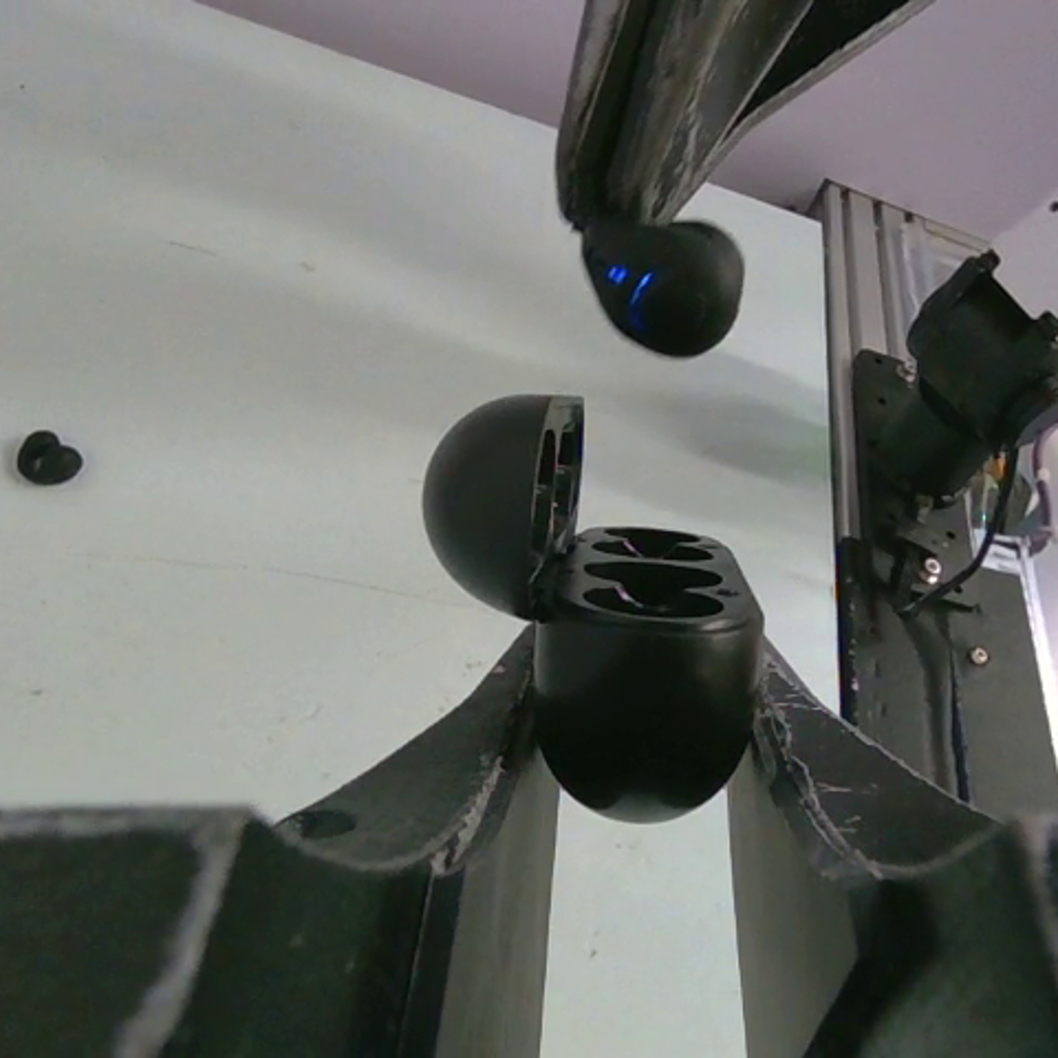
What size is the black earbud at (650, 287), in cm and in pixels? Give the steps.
Physical span ≈ 1.8 cm
Edges: (594, 286), (742, 290)
Span in the image = √((742 - 594)² + (290 - 286)²) = 148 px
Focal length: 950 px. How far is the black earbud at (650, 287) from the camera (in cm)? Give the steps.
Depth = focal length × physical span / span in the image = 950 × 1.8 / 148 = 11.6 cm
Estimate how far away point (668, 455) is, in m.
0.55
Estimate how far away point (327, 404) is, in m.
0.49
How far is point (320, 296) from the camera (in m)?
0.53
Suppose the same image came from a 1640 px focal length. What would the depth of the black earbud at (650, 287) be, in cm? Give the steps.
Depth = focal length × physical span / span in the image = 1640 × 1.8 / 148 = 19.9 cm
